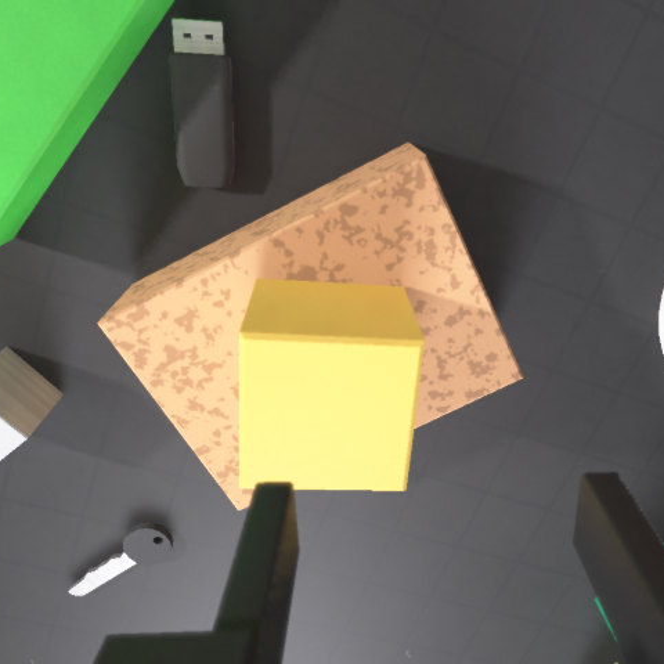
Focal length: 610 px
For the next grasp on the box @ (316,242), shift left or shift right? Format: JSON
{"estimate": "left"}
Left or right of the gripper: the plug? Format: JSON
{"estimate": "left"}
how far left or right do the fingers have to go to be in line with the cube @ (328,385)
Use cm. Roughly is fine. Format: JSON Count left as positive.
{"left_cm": 2}
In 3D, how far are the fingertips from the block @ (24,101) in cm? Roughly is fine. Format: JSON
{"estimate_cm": 15}
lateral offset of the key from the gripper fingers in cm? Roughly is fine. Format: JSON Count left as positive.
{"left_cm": 11}
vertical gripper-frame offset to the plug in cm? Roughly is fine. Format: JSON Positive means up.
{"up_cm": 7}
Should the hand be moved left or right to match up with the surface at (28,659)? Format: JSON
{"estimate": "left"}
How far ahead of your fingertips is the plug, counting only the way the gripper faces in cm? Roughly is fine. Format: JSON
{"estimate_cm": 11}
